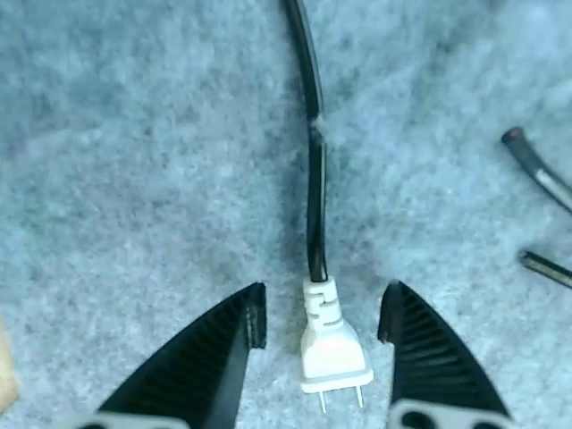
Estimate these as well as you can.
Seen from the camera, the white two-prong plug at column 332, row 347 lies at a depth of 131 millimeters.
The range from the camera to the point at column 282, row 289 is 132 millimeters.
The depth of the point at column 117, row 93 is 103 millimeters.
The range from the camera to the point at column 391, row 281 is 129 millimeters.
Relative to the camera, the point at column 458, row 180 sits at a depth of 123 millimeters.
The point at column 344, row 28 has a depth from the camera of 102 millimeters.
The distance from the camera to the point at column 414, row 25 is 104 millimeters.
